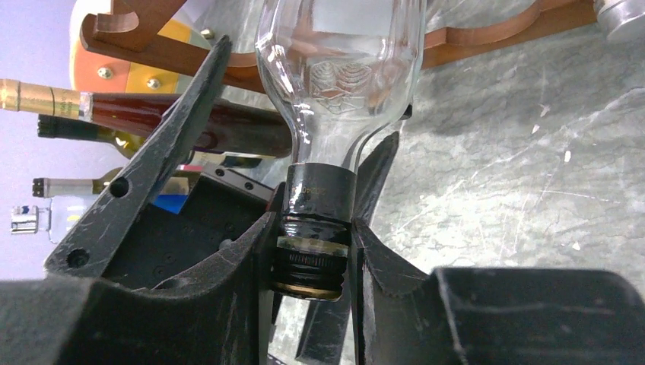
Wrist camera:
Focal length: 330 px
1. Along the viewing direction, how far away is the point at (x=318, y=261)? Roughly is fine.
In camera coordinates, the point at (x=318, y=261) has a depth of 0.12 meters.
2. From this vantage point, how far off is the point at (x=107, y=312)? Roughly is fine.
The z-distance from the camera to the point at (x=107, y=312) is 0.04 meters.
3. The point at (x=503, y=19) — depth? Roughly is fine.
From where the picture was taken, the point at (x=503, y=19) is about 0.28 meters away.
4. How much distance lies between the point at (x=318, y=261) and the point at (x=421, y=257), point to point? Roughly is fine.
The 3D distance between the point at (x=318, y=261) and the point at (x=421, y=257) comes to 0.24 meters.
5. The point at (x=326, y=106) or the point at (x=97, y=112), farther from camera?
From the camera's viewpoint, the farther of the point at (x=326, y=106) and the point at (x=97, y=112) is the point at (x=97, y=112).
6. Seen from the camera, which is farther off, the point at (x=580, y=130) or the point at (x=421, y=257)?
When the point at (x=580, y=130) and the point at (x=421, y=257) are compared by camera distance, the farther is the point at (x=421, y=257).
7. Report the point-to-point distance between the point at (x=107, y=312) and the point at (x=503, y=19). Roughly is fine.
The point at (x=503, y=19) lies at a distance from the point at (x=107, y=312) of about 0.34 meters.
